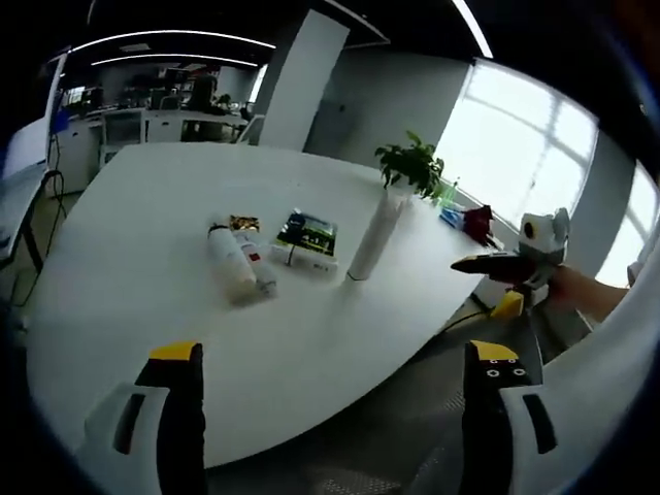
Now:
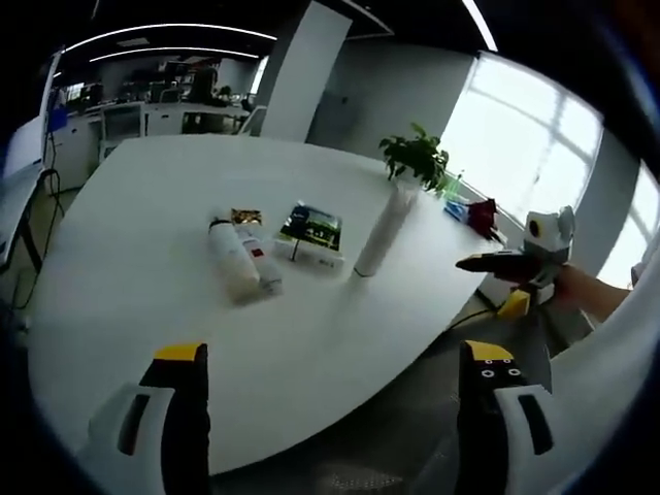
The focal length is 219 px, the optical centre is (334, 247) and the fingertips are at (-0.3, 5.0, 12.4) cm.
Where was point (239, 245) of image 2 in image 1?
[237, 249]
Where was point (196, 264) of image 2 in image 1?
[195, 267]
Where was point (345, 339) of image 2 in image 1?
[339, 340]
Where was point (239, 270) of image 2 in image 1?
[237, 273]
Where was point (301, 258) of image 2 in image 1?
[297, 262]
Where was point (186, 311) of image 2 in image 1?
[184, 312]
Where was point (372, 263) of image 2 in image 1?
[365, 267]
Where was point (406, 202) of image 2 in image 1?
[396, 207]
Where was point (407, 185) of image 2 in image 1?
[398, 190]
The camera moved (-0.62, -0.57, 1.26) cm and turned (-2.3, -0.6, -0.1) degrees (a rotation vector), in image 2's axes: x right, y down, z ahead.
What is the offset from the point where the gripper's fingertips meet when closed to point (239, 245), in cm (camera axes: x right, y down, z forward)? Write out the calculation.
Same point in image 1: (237, 249)
Lens distortion: small
Corrected for the turn = (237, 249) rotated by (2.3, 0.6, 0.1) degrees = (240, 240)
Parallax in y = 240 − 245 = -5 px, too small to triangulate
Estimated depth ≈ 28.9 cm
Right of the camera ≈ -13.4 cm
Down from the camera ≈ -0.2 cm
Offset = (right, down, depth) − fingertips = (-13.4, -0.2, 28.9) − (-0.3, 5.0, 12.4) = (-13.1, -5.2, 16.5) cm
Between the fingers? no
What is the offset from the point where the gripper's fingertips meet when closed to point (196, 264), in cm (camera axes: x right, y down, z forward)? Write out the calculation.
Same point in image 1: (195, 267)
Lens distortion: too large to triangulate
Estimated depth ≈ 27.6 cm
Right of the camera ≈ -20.4 cm
Down from the camera ≈ 2.5 cm
Offset = (right, down, depth) − fingertips = (-20.4, 2.5, 27.6) − (-0.3, 5.0, 12.4) = (-20.1, -2.5, 15.2) cm
Between the fingers? no
